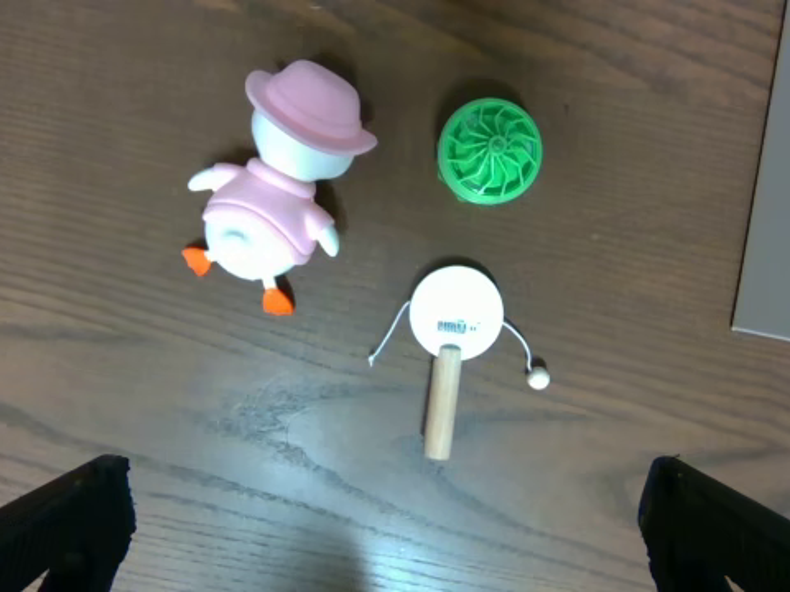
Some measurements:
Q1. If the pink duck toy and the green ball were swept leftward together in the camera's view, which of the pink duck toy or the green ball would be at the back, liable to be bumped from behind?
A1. The green ball

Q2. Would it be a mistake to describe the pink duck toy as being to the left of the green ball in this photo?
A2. No

